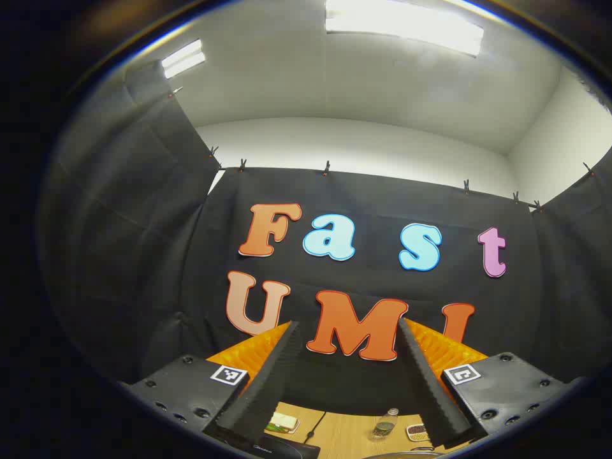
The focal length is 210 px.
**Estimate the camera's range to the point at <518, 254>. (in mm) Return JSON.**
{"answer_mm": 583}

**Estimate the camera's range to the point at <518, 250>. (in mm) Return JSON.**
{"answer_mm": 594}

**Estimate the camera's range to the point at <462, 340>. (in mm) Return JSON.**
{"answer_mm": 484}

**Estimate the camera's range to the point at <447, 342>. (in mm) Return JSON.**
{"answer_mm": 80}

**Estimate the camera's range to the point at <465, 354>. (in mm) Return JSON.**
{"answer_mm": 62}

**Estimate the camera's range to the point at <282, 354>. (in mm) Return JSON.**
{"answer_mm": 100}

